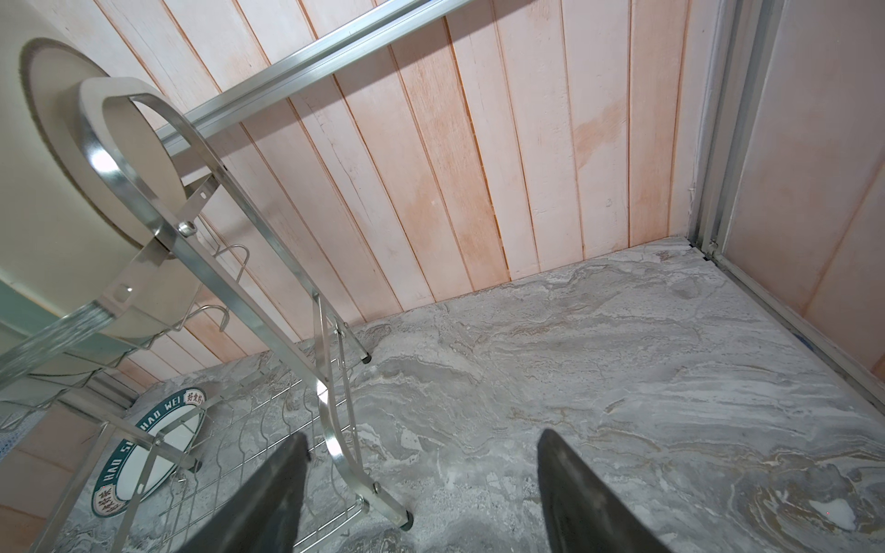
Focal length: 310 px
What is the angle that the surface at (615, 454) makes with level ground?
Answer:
0°
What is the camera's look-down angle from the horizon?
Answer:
38°
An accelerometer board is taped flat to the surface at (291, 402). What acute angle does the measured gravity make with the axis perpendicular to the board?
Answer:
1°
